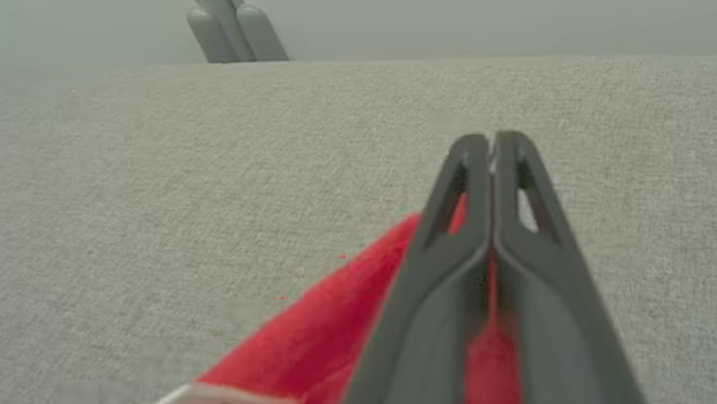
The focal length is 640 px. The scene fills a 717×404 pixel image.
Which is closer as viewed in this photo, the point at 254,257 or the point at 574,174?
the point at 574,174

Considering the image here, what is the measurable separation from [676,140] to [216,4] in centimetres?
62.0

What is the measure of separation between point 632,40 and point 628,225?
1.233ft

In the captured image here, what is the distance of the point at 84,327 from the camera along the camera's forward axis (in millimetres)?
273

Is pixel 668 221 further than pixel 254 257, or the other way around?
pixel 254 257

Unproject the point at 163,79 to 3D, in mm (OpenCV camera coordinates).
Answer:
(-122, -79, 420)

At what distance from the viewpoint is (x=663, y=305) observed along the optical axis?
7.75 inches

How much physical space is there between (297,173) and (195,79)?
0.142m

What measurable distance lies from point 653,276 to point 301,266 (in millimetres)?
131

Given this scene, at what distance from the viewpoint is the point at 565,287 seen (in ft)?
0.246

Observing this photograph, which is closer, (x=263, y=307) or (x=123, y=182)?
(x=263, y=307)

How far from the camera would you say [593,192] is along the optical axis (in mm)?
238

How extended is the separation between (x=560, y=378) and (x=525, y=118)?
0.230 metres

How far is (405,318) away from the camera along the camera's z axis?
2.89 inches

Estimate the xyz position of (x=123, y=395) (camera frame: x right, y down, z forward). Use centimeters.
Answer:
(-7.8, 6.4, 24.3)

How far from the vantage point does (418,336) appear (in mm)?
72

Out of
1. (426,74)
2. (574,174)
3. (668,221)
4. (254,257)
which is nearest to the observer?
(668,221)

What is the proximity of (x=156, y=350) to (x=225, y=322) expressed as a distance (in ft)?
0.083

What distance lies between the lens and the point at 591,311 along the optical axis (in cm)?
7.2

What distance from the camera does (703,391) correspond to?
0.176 meters

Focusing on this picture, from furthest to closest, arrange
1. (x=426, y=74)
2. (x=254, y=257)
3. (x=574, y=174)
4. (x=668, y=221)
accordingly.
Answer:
(x=426, y=74), (x=254, y=257), (x=574, y=174), (x=668, y=221)

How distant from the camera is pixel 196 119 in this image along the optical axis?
1.200ft

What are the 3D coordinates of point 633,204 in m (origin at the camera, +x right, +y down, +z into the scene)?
(0.103, 0.002, 0.228)
